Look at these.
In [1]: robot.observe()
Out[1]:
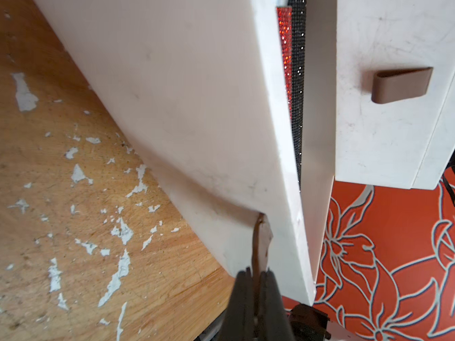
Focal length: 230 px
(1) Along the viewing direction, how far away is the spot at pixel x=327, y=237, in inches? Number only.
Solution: 27.1
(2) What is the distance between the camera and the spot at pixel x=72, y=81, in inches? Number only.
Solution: 6.1
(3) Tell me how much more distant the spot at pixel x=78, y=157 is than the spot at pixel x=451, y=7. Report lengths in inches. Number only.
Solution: 2.3
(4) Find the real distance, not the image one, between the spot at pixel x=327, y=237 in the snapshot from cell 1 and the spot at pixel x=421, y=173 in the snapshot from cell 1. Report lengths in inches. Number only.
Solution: 21.2
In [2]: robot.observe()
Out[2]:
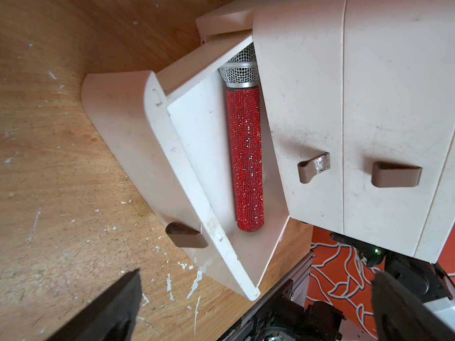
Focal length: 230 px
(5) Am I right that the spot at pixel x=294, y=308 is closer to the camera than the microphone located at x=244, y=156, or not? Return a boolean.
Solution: False
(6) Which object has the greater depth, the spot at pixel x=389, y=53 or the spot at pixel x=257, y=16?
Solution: spot at pixel x=257, y=16
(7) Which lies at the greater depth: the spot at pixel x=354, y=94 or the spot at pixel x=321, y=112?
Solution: spot at pixel x=321, y=112
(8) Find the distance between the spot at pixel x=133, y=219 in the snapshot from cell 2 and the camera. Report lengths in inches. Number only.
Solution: 8.8
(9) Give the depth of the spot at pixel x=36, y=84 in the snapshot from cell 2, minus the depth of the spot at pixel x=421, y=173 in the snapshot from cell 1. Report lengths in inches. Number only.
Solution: -1.8
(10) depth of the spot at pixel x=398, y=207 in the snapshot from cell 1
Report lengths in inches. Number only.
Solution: 23.4
